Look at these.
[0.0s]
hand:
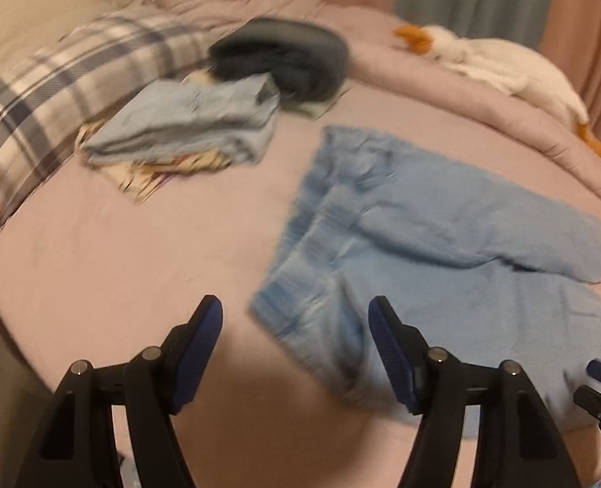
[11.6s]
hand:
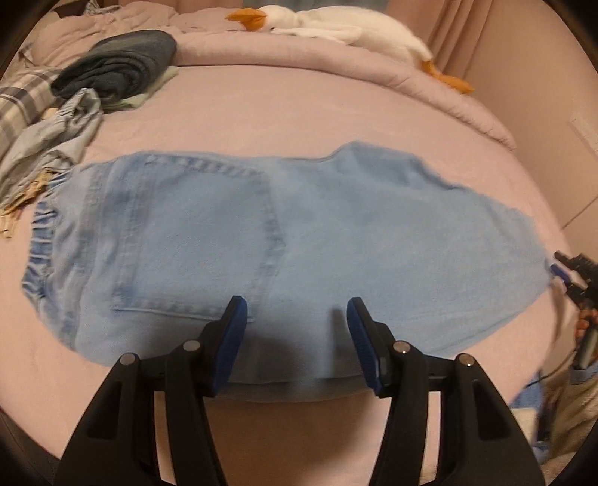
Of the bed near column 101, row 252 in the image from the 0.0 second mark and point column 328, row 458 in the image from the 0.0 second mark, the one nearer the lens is point column 328, row 458 in the image from the 0.0 second mark.
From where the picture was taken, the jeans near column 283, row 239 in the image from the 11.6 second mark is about 15.0 centimeters away.
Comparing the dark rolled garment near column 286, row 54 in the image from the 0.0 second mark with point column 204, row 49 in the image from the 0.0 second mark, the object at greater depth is point column 204, row 49 in the image from the 0.0 second mark.
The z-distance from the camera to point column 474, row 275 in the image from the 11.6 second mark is 17.8 centimeters.
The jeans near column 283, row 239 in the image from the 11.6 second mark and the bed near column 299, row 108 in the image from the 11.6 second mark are 22.9 centimeters apart.
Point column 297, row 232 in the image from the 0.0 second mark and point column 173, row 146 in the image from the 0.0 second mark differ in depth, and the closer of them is point column 297, row 232 in the image from the 0.0 second mark.
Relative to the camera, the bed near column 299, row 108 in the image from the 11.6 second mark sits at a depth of 28.2 centimeters.
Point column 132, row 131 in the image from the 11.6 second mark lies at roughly 20.2 centimeters from the camera.
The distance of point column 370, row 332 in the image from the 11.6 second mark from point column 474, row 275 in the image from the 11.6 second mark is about 17.3 centimeters.
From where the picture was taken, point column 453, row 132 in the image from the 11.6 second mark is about 40.8 centimeters away.
